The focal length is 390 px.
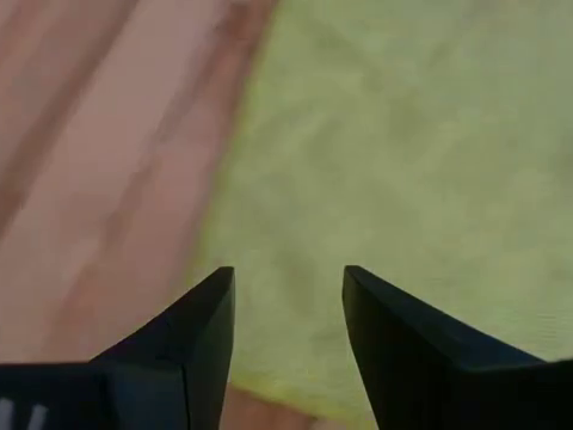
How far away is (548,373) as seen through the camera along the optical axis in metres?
0.04

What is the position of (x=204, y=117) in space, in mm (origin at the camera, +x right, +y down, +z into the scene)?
(-36, -43, 169)

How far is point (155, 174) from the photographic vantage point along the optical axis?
157mm

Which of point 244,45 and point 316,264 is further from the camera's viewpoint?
point 244,45

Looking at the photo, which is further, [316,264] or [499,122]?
[499,122]

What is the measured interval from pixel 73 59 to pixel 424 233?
0.18 m

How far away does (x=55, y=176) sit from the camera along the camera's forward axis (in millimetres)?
153

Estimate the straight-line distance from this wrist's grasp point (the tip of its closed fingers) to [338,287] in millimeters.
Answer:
42

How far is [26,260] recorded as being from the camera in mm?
139

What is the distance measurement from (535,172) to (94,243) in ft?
0.60

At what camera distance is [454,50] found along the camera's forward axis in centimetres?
19.5

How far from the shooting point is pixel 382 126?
0.17 m

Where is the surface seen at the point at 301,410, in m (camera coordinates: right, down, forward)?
(0.005, 0.066, 0.130)

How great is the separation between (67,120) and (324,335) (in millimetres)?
141

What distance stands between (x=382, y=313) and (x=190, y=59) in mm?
151

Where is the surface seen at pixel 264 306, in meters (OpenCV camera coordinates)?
(-0.008, 0.033, 0.142)

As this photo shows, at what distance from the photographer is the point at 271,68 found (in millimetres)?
182

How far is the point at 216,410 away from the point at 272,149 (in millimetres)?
111

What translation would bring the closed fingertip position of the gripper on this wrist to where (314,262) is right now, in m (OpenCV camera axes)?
(0.009, -0.001, 0.040)

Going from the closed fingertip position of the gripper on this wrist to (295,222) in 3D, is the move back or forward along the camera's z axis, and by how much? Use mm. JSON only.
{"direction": "forward", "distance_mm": 45}

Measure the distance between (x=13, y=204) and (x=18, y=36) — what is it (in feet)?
0.30

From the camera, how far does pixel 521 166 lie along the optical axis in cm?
17.3

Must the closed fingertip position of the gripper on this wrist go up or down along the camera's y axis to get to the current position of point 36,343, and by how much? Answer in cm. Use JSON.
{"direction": "down", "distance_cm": 2.7}

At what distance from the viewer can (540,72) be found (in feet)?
0.64
